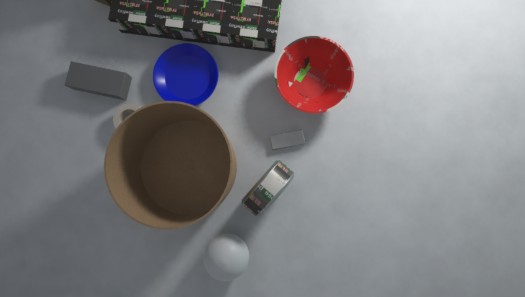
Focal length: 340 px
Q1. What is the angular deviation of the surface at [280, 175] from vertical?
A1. 54 deg

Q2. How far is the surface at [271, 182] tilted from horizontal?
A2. 13 deg

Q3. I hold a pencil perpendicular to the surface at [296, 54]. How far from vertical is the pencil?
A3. 55 deg

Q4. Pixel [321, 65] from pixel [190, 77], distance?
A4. 21 cm

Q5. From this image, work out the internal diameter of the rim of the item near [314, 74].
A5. 11 cm

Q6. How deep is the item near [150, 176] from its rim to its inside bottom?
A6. 11 cm

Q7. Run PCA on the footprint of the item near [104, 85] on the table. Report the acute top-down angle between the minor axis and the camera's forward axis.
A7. 12 deg

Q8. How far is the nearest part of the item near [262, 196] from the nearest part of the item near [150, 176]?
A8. 2 cm

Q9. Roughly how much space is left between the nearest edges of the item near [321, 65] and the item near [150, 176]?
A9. 10 cm

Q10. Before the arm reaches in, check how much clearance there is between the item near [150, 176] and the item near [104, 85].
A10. 7 cm

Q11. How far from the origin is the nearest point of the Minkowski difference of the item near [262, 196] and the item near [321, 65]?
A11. 8 cm

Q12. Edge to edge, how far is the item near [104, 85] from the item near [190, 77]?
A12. 4 cm

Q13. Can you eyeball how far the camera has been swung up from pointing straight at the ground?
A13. 5 deg

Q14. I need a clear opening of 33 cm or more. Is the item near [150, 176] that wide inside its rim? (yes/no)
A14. no

